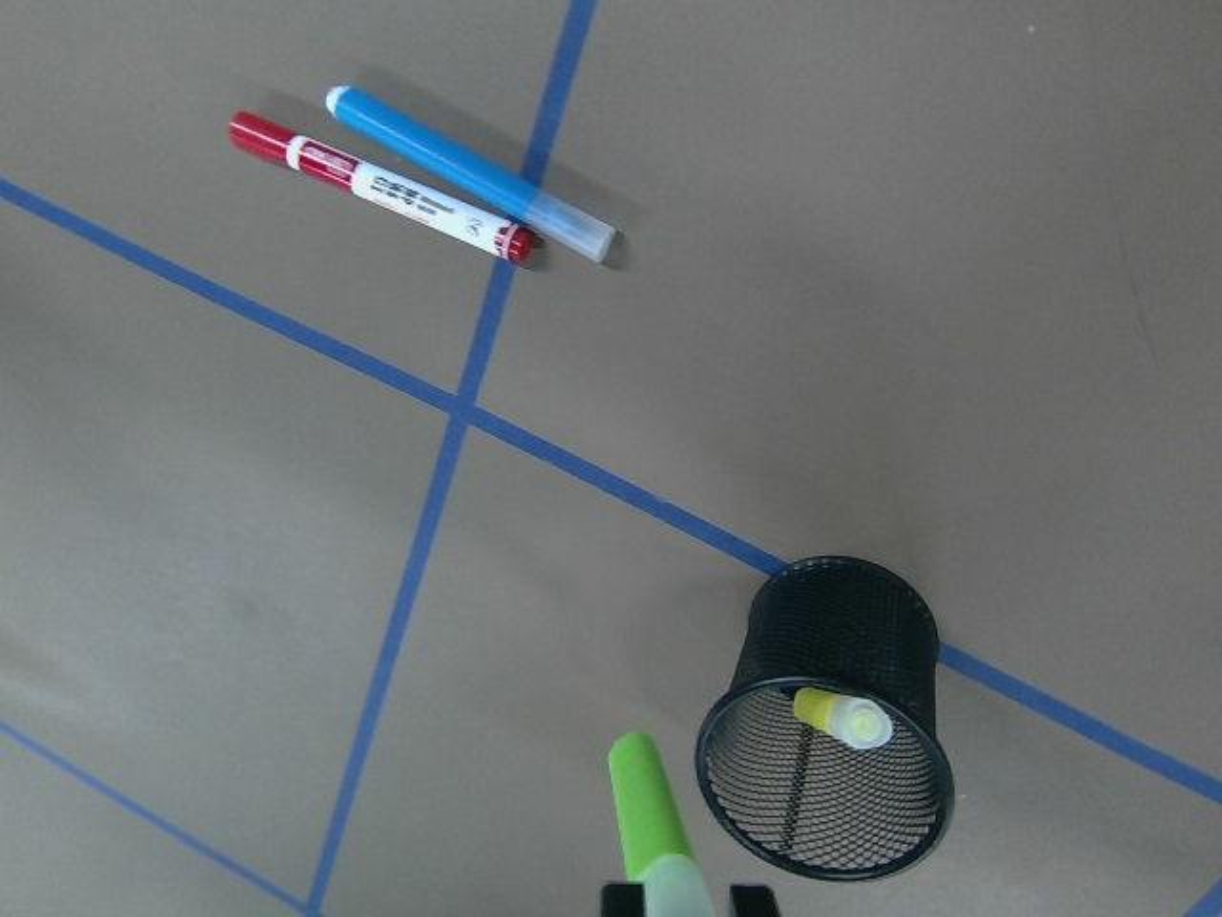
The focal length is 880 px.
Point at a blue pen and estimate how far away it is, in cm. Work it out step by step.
Location: (354, 106)
Edges: (327, 94), (607, 246)
Size in pixels = sqrt((607 - 327)^2 + (246 - 94)^2) = 319 px
Real size ≈ 13.5 cm
Depth = focal length * real size / size in pixels = 880 * 13.5 / 319 = 37.2 cm
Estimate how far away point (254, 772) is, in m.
0.561
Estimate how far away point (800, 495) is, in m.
0.378
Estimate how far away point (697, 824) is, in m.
0.461
